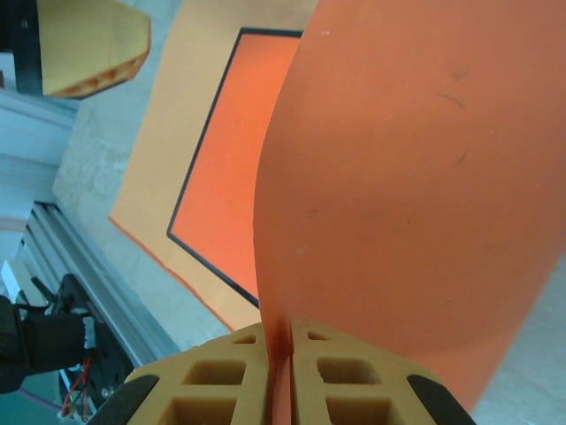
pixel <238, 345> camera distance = 3 inches.
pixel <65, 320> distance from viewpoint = 16 inches.
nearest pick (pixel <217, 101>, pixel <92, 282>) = Pixel <217, 101>.
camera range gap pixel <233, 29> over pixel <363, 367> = 11 inches.
